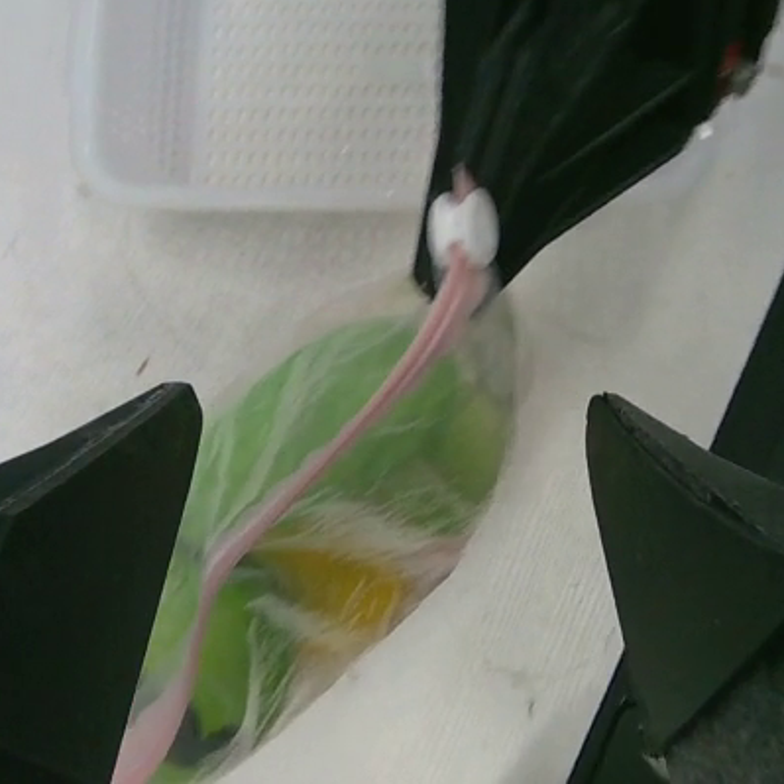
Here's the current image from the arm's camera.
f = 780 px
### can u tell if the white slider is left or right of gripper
right

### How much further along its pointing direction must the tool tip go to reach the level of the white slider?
~44mm

